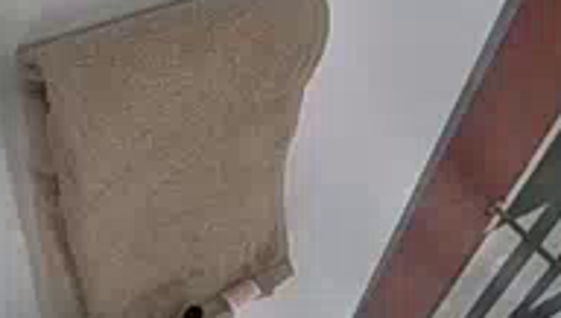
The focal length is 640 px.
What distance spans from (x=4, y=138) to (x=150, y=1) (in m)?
0.109

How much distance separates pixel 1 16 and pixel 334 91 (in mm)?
257

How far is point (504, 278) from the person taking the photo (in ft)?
16.125

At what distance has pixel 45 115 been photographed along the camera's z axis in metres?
0.331

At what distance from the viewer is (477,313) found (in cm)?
523.8

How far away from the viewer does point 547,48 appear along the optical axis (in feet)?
8.725

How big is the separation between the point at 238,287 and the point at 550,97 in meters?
2.823

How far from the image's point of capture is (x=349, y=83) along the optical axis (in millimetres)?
471

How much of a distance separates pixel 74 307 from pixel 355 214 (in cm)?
28.5

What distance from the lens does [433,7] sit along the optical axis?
0.463 meters

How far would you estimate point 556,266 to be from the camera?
127.83 inches

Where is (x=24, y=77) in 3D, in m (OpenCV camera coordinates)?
(-0.129, -0.041, 0.305)

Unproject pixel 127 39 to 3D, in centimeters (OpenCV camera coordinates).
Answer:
(-7.6, -5.9, 30.4)

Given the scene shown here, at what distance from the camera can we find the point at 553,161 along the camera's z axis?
12.103 feet

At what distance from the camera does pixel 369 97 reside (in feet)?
1.639

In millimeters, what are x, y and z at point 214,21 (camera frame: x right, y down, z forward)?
(-35, -72, 327)

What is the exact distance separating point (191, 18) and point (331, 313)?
1.767 ft
